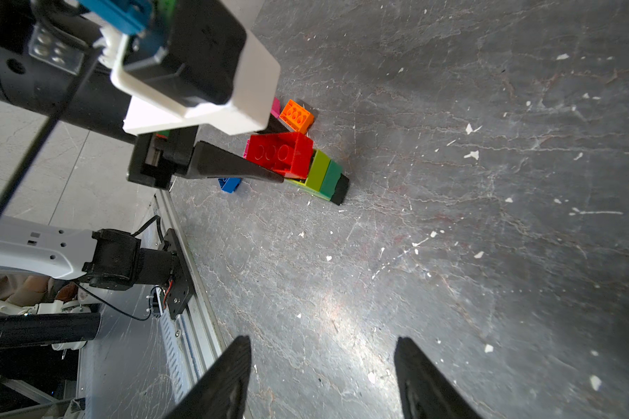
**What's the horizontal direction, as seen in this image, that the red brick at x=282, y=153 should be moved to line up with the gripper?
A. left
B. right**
B

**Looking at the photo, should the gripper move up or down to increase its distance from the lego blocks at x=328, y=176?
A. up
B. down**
B

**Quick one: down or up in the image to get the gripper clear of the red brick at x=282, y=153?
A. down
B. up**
A

